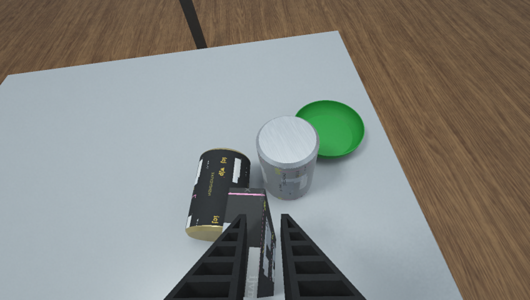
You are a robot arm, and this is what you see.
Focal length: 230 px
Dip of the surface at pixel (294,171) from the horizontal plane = 90°
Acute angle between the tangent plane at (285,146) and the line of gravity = 90°
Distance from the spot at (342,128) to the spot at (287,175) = 18.0 cm
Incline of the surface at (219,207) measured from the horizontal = 17°
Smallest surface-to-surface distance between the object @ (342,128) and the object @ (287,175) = 0.9 cm
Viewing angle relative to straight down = 32°
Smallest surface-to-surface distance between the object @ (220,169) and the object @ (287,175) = 1.7 cm
